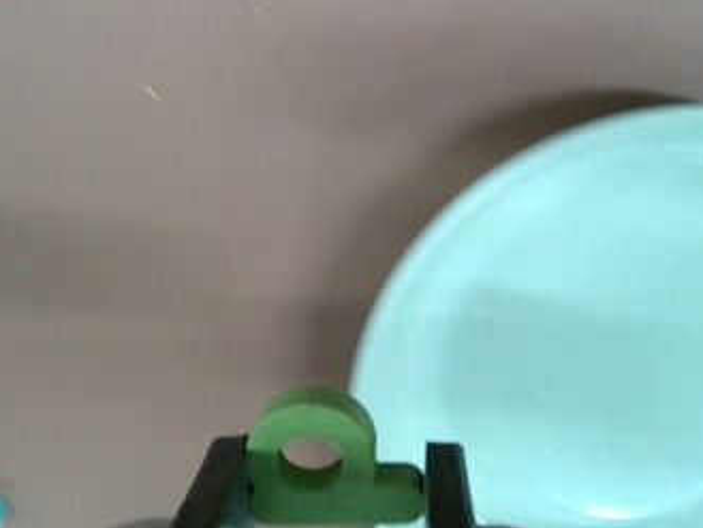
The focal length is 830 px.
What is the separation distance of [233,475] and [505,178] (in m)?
0.12

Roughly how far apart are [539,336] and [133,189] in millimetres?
137

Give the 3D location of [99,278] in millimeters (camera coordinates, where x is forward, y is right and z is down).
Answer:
(266, -79, 4)

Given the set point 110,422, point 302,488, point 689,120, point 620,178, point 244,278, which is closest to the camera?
point 302,488

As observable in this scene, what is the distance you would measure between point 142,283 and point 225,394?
0.05 m

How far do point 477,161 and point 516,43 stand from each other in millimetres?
37

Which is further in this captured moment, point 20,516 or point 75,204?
point 20,516

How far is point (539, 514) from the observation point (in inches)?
11.75

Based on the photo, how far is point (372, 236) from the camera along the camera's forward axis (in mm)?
261

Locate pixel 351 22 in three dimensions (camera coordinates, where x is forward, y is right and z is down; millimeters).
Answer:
(234, 0, -70)

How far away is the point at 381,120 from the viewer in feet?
0.81

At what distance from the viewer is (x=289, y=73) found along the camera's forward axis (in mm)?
240

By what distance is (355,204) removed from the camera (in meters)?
0.26

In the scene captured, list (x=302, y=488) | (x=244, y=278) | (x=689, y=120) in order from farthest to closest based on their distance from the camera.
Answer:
(x=244, y=278) > (x=689, y=120) > (x=302, y=488)

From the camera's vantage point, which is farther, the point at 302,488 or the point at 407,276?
the point at 407,276

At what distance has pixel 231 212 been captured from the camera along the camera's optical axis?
257mm

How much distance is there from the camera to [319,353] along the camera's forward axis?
10.93 inches

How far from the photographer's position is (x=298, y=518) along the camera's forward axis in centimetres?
15.7

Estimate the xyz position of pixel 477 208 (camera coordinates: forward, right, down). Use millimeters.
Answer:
(235, 36, -16)

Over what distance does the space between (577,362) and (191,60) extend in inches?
6.16

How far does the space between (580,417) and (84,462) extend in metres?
0.17

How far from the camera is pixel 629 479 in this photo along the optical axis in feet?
0.97

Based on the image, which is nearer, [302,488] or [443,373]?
[302,488]
